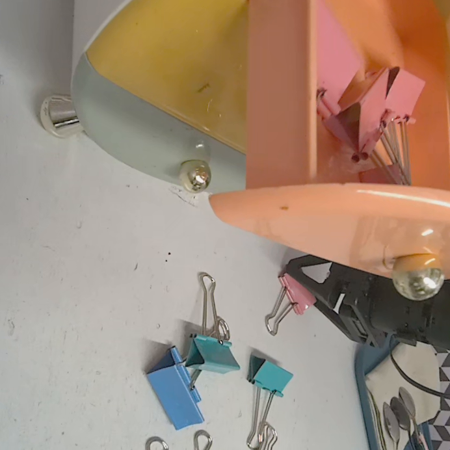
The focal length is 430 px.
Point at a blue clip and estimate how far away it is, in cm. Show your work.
Location: (169, 378)
Edge pixels: (160, 360), (193, 424)
Span in pixels = √((193 - 160)² + (424 - 360)²) = 72 px
True span ≈ 5.4 cm
Distance from the camera = focal length × true span / span in pixels = 430 × 5.4 / 72 = 32.2 cm
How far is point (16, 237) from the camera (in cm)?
26.8
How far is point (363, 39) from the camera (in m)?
0.263
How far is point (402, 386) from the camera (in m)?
0.694
